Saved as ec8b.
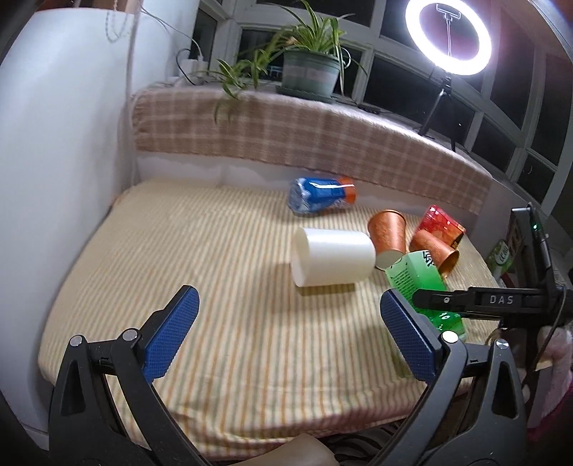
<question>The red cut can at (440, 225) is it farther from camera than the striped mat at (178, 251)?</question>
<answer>yes</answer>
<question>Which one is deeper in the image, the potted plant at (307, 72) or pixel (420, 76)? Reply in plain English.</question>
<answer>Pixel (420, 76) is further away.</answer>
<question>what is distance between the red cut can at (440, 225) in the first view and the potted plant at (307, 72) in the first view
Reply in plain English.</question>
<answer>Around 42.5 cm.</answer>
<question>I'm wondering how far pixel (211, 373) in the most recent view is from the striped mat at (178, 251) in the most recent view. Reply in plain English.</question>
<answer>About 17.7 cm, straight-line.</answer>
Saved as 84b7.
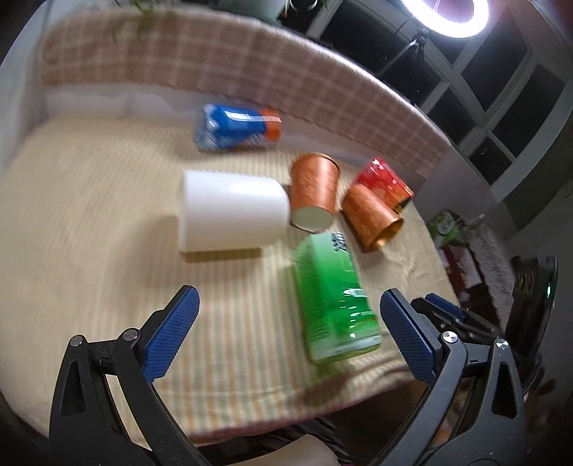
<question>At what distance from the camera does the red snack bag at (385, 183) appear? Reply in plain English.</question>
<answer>33.4 cm or so.</answer>
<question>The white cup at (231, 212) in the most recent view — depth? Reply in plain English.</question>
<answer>That's 17.2 cm.</answer>
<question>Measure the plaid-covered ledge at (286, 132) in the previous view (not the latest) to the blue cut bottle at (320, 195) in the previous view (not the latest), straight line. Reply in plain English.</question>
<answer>Best guess: 13.7 cm.</answer>
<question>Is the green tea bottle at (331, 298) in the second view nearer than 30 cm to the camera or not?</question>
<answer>yes</answer>
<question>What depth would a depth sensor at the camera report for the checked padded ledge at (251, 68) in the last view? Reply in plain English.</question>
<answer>The checked padded ledge at (251, 68) in the last view sits about 26.9 cm away.</answer>
